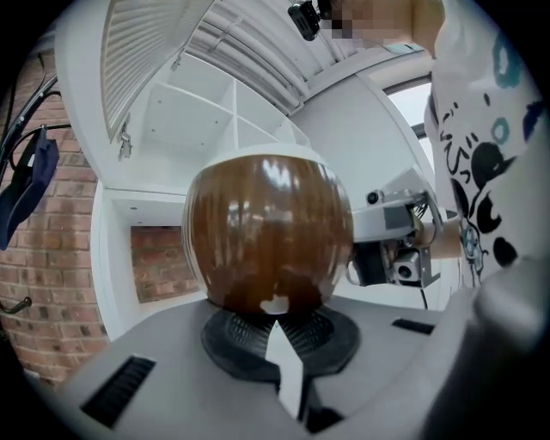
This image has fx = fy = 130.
<question>Is the point at (350, 162) farther from the camera than the point at (176, 219), or is it the other way around?</question>
<answer>The point at (350, 162)</answer>
<question>Is the point at (352, 126) farther from the camera than the point at (159, 163), or is it the other way around?</question>
<answer>The point at (352, 126)</answer>
<question>Is the point at (290, 116) farther from the camera than the point at (328, 138), or is it the other way around?</question>
<answer>The point at (290, 116)</answer>
<question>Measure the point at (290, 116) to the point at (159, 163), straight line. [m]</question>
<answer>1.698 metres</answer>
